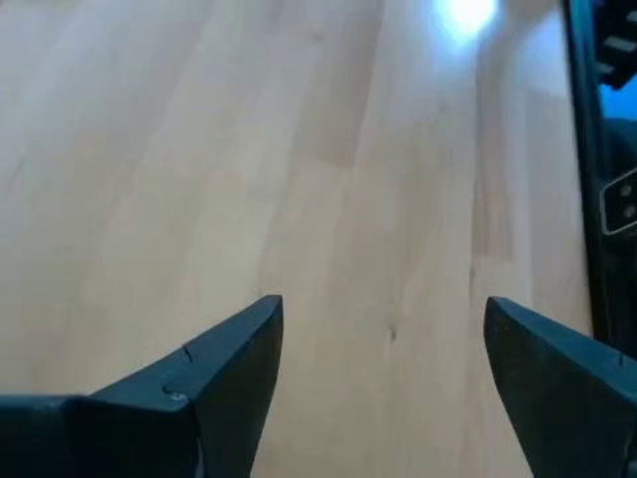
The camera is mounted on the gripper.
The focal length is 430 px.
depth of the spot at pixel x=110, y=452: 4.7cm
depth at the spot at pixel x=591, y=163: 35.6cm
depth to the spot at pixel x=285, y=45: 35.2cm
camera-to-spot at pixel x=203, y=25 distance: 34.4cm
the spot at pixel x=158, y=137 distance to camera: 29.7cm
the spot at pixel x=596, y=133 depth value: 37.4cm
